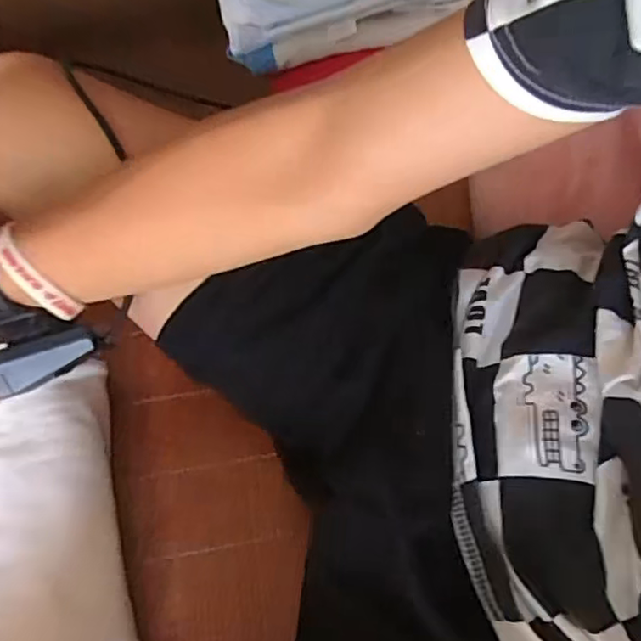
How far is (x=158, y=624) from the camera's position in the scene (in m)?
0.442

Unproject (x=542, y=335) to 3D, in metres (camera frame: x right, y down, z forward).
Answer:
(0.124, 0.008, 0.325)

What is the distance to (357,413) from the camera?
36.8 cm

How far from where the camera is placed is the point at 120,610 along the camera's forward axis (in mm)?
434

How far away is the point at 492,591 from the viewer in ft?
0.945

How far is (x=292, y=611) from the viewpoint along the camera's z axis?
448 millimetres

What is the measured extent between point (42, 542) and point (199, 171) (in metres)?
0.272

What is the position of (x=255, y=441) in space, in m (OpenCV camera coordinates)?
(-0.044, 0.095, 0.504)

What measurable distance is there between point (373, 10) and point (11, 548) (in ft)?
1.539

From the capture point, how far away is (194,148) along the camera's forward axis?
31.6 centimetres

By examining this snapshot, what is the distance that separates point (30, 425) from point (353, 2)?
1.310 feet

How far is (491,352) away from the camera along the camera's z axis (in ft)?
1.117

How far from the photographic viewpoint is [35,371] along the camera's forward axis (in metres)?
0.411

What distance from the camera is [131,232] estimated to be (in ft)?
1.121

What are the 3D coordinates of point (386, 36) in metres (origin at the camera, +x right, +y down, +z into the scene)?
(0.062, -0.240, 0.521)
